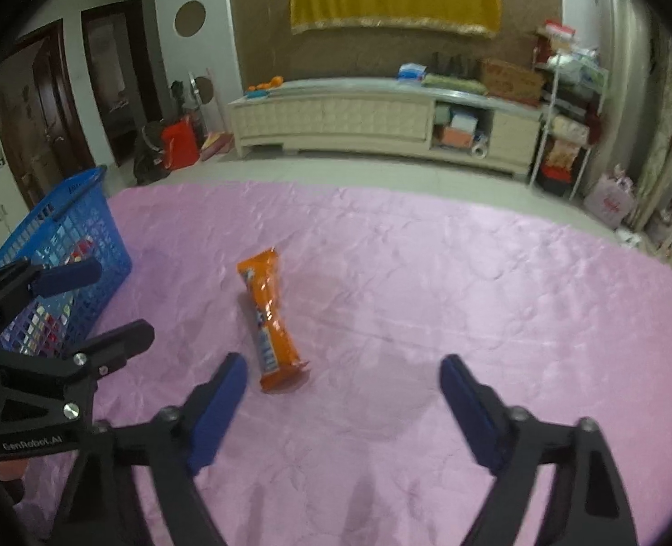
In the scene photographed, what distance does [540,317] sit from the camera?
0.648ft

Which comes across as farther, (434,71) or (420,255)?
(434,71)

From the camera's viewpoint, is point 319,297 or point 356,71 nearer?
point 319,297

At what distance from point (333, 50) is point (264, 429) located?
1859 mm

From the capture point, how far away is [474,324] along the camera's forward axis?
20.2 centimetres

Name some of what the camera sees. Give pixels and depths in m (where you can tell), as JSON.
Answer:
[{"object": "red bag", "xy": [179, 146], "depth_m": 1.553}, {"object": "blue mesh basket", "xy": [65, 250]}, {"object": "orange snack packet", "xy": [271, 323], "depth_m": 0.185}, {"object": "pink quilted cover", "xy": [432, 291], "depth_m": 0.229}, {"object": "long cream cabinet", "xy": [378, 119], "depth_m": 1.259}]

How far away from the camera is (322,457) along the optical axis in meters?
0.14

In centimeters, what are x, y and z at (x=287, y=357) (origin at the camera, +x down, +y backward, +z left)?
(5.5, -17.4, 3.2)

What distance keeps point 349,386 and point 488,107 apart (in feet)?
4.78

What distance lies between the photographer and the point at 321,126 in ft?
4.46

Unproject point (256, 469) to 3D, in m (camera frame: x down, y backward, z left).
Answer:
(0.124, -0.139, 0.052)

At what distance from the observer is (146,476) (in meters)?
0.12

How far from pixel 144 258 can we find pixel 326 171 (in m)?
1.17

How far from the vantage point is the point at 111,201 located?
448mm

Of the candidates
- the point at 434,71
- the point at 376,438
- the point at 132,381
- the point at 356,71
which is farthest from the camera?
the point at 356,71

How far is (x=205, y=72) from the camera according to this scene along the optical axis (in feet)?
4.75

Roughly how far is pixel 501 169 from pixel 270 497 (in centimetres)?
164.5

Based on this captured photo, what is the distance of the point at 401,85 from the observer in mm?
1135
